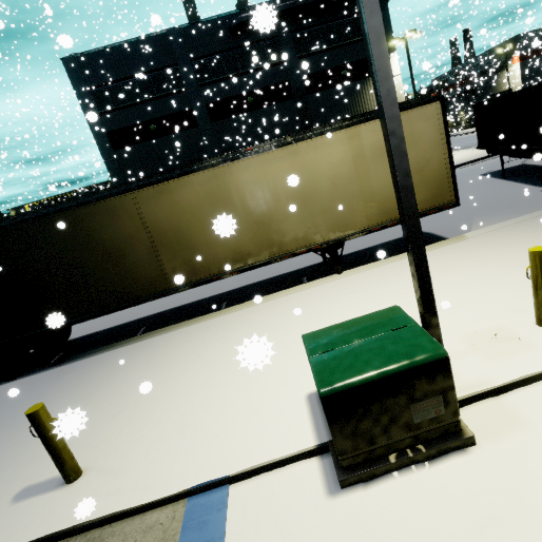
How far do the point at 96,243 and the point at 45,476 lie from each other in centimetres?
481

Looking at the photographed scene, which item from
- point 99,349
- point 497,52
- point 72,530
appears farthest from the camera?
point 497,52

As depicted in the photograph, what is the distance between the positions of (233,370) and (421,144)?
6.75 m

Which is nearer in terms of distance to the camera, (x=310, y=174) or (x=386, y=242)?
(x=310, y=174)

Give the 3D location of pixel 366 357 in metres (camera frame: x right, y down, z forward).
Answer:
(1.03, 0.92, 3.61)

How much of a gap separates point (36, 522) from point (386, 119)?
628cm

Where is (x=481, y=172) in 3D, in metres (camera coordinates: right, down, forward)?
(11.82, -5.56, 17.92)

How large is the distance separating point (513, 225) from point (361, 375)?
310 inches

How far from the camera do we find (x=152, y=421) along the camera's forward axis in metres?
5.54

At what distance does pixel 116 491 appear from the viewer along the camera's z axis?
4.43m

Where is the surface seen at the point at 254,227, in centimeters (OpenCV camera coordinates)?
(-38, -110, 829)

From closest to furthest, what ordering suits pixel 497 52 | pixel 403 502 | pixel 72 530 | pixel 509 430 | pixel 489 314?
pixel 403 502 → pixel 509 430 → pixel 72 530 → pixel 489 314 → pixel 497 52

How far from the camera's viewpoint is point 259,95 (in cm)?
2653

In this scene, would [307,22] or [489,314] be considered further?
[307,22]

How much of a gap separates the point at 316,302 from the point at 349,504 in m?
4.69

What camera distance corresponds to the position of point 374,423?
3.48m

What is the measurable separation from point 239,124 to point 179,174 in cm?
2154

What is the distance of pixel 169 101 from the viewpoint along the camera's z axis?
26424 millimetres

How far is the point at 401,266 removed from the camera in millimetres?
8246

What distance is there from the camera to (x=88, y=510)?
3385 millimetres

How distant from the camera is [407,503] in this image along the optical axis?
3.22m

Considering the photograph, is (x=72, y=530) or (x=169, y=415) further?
(x=169, y=415)

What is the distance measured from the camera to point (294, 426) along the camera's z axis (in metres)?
4.42
